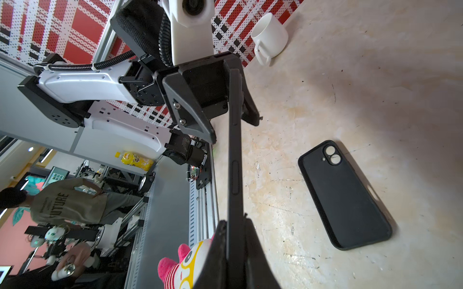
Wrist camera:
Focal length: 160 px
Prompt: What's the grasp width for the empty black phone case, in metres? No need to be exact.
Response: 0.08 m

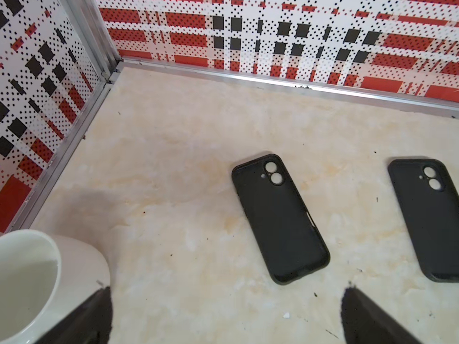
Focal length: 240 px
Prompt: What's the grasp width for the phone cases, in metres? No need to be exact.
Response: 0.08 m

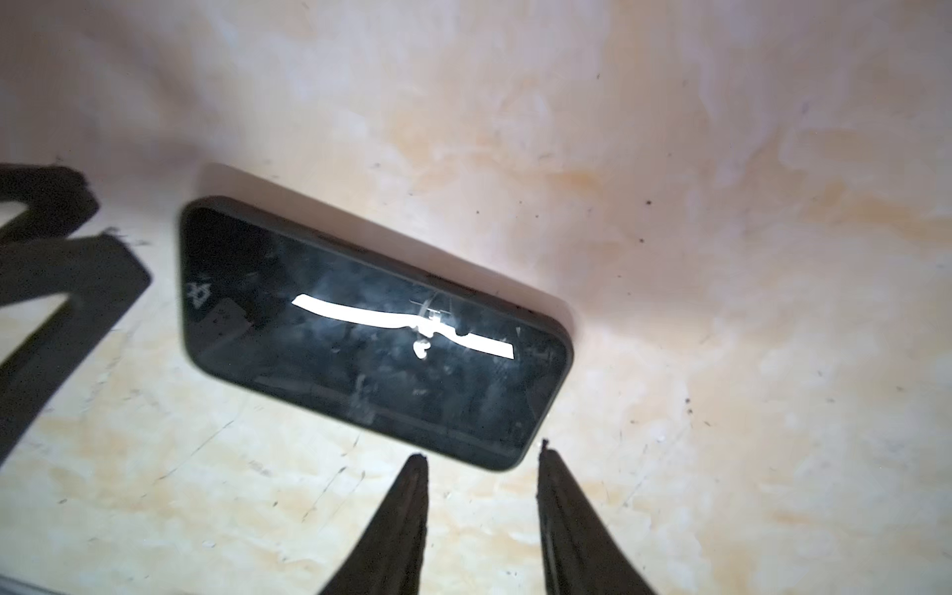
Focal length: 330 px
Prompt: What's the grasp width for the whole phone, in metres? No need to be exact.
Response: 0.07 m

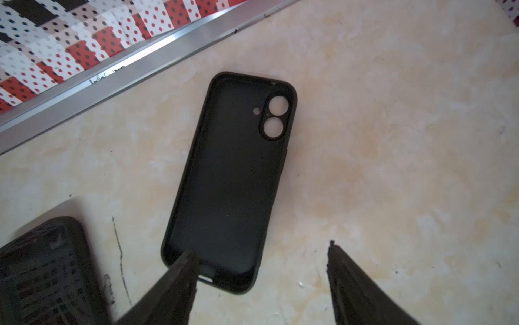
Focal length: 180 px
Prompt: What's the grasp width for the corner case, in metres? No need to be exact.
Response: 0.08 m

